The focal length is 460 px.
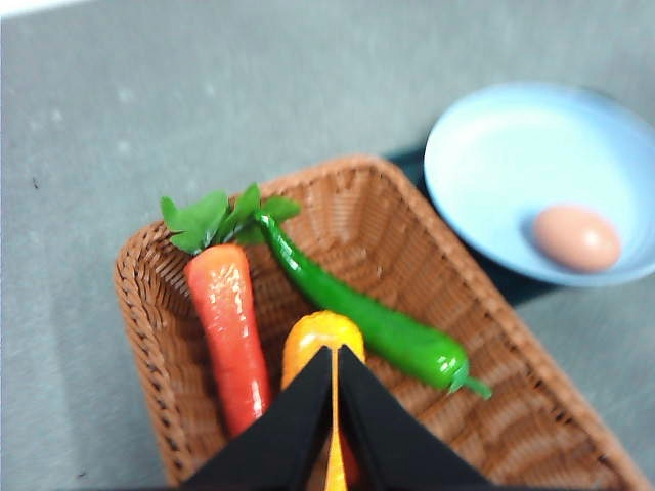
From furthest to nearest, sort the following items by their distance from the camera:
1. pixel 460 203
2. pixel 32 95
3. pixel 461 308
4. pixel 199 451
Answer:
1. pixel 32 95
2. pixel 460 203
3. pixel 461 308
4. pixel 199 451

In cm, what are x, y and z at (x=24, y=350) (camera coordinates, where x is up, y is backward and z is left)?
(-7.2, -31.9, 21.6)

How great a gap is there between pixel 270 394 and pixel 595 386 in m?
0.21

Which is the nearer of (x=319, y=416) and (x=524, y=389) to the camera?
(x=319, y=416)

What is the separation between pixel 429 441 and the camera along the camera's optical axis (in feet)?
0.26

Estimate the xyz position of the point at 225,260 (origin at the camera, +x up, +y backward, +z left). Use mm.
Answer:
(-9, -276, 68)

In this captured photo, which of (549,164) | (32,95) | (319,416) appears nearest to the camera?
(319,416)

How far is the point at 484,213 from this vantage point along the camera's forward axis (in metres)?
0.39

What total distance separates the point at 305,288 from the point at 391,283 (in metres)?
0.07

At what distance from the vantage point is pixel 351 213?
13.74 inches

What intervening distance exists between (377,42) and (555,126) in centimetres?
21.8

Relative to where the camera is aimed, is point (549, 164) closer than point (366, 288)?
No

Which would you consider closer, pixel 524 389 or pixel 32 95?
pixel 524 389

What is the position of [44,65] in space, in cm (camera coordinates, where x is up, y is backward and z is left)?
(19.2, -49.9, 31.7)

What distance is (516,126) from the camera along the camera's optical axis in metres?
0.44

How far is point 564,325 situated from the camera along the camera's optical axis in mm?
337

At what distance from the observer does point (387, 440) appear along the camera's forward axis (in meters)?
0.08

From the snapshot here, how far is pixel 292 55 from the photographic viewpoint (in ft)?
1.68

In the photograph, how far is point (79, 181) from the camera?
40.6 cm

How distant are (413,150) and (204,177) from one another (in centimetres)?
19.2

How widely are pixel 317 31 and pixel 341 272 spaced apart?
0.33 meters

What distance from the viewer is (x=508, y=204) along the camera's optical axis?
0.39m

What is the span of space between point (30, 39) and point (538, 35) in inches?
22.95
